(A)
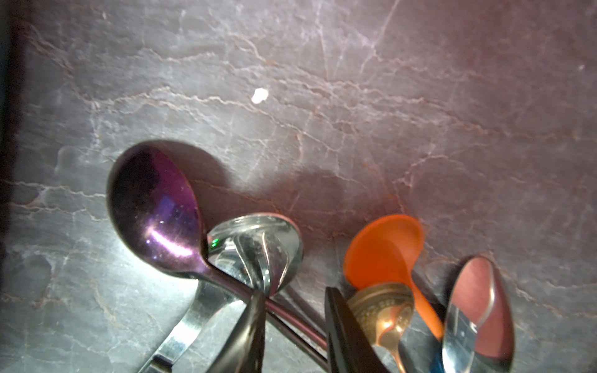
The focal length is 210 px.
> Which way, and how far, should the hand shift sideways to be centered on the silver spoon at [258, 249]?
Left 1.7 cm
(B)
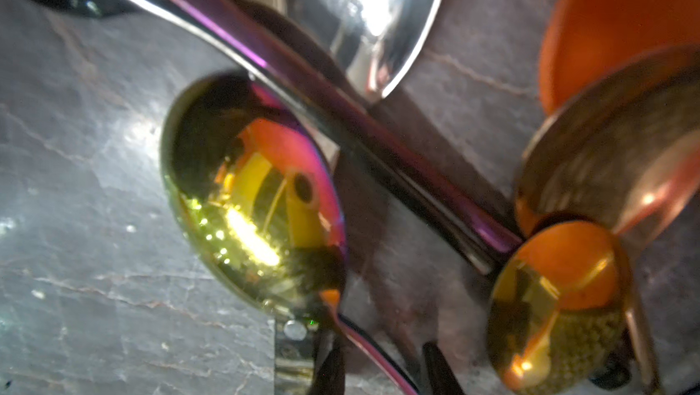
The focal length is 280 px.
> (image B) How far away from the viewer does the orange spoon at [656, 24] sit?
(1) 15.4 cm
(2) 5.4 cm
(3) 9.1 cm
2
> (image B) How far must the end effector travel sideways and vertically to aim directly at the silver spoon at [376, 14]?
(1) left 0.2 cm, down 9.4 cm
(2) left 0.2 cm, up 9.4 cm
2
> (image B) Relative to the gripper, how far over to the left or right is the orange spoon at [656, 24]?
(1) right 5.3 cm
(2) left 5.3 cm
1
